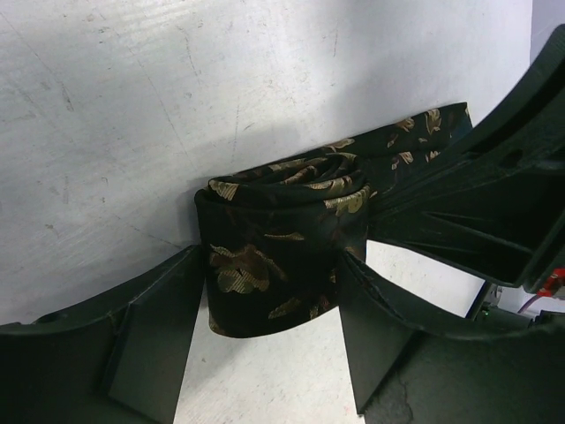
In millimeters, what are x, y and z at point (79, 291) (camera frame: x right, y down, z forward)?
(-71, 26, 121)

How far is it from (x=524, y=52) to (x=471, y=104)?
0.20 metres

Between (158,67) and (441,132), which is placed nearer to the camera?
(158,67)

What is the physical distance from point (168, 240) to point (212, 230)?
0.02 m

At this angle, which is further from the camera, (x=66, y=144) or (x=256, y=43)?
(x=256, y=43)

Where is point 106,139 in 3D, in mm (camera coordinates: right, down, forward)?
(-61, -27, 120)

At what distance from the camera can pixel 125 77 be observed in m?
0.12

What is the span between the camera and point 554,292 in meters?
0.15

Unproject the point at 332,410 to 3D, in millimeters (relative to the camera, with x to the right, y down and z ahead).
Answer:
(38, 144, 255)

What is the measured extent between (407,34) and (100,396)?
0.913 ft

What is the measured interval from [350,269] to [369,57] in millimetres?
163

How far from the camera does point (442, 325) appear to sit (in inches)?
2.77

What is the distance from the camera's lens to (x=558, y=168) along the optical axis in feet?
0.41

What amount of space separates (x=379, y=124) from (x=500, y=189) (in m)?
0.11

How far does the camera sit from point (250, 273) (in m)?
0.14

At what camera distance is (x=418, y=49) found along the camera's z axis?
0.868 feet

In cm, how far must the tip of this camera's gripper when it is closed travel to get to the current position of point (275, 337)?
7.3

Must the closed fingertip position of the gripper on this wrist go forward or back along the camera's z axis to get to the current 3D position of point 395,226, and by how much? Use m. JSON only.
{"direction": "forward", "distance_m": 0.027}

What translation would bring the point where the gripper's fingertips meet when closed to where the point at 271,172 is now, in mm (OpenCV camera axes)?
(1, -37, 10)

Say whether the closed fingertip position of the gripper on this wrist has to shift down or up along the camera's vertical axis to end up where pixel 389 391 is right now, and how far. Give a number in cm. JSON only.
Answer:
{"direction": "down", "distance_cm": 2.0}

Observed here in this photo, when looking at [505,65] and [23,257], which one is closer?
[23,257]

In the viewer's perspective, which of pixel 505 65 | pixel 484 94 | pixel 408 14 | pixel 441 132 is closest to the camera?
pixel 408 14

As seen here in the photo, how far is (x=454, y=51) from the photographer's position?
0.31 m

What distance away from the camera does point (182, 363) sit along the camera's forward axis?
0.12 metres

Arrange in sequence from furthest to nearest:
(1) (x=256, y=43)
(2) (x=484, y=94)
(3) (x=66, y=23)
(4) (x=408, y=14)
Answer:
(2) (x=484, y=94) > (4) (x=408, y=14) > (1) (x=256, y=43) > (3) (x=66, y=23)

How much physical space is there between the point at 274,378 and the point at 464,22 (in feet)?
1.13

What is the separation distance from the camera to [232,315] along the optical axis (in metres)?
0.14
